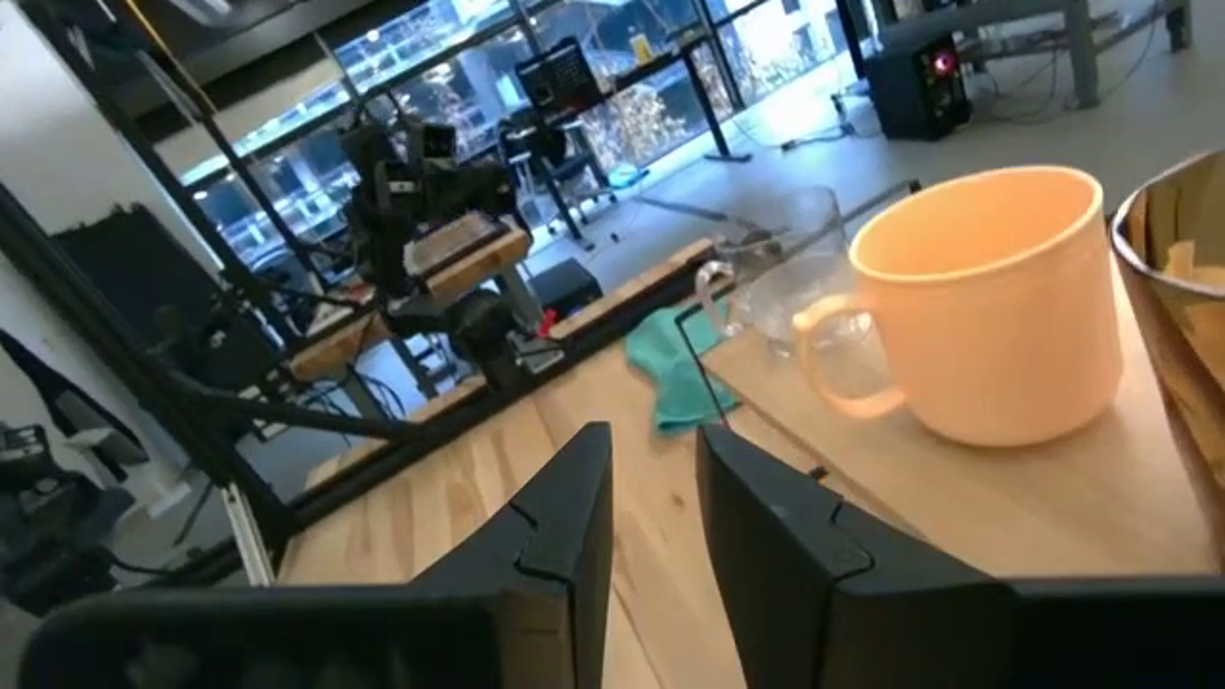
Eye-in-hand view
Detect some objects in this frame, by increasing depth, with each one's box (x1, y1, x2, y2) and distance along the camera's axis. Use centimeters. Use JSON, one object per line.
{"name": "orange mug", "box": [792, 167, 1122, 446], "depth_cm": 20.8}
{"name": "wooden board", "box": [704, 283, 1219, 576], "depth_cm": 21.4}
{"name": "wooden board", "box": [279, 344, 815, 689], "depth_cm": 43.7}
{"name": "teal cloth", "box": [626, 308, 739, 434], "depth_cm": 79.4}
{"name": "wooden board", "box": [306, 375, 484, 488], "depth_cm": 95.3}
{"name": "wooden board", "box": [549, 239, 712, 339], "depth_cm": 99.4}
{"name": "black computer tower", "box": [865, 36, 972, 142], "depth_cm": 327.9}
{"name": "black desk", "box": [614, 36, 752, 163], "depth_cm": 462.7}

